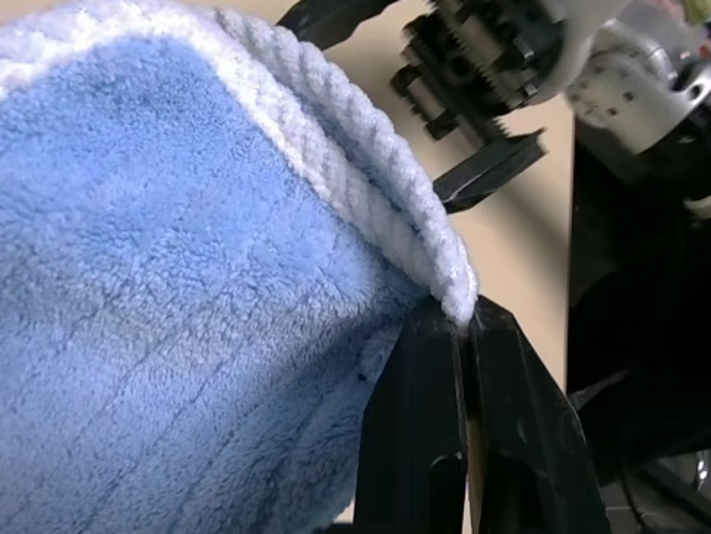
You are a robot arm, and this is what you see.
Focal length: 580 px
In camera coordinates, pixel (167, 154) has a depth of 4.7in.
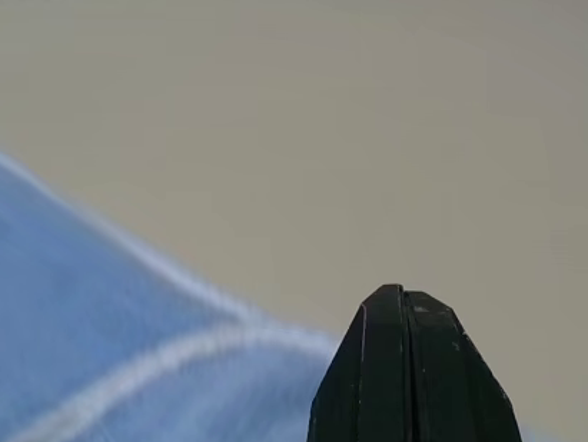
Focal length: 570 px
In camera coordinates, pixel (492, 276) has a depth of 7.7in.
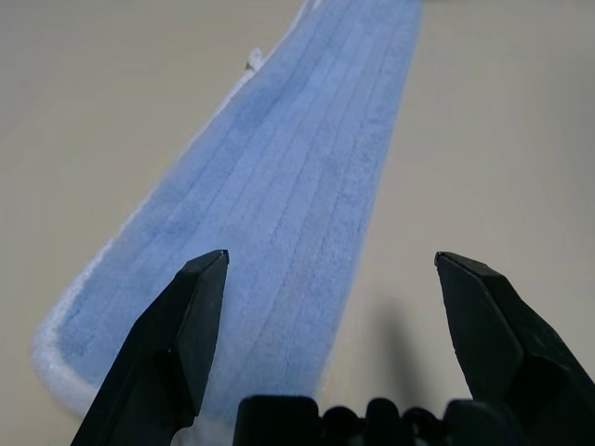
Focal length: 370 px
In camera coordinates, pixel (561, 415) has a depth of 2.7in.
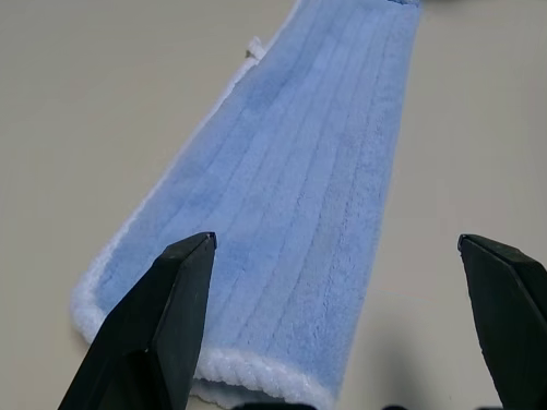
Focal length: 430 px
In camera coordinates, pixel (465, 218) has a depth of 8.1in.
